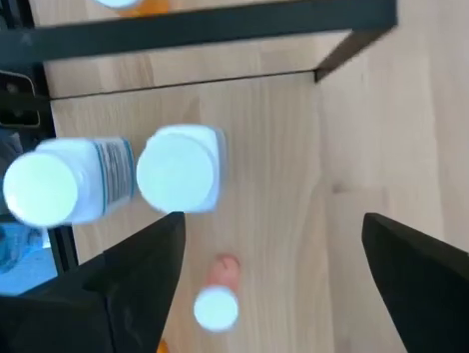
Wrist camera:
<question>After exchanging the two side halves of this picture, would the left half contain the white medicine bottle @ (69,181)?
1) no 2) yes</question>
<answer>1</answer>
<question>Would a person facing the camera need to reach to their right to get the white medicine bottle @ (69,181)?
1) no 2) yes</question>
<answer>2</answer>
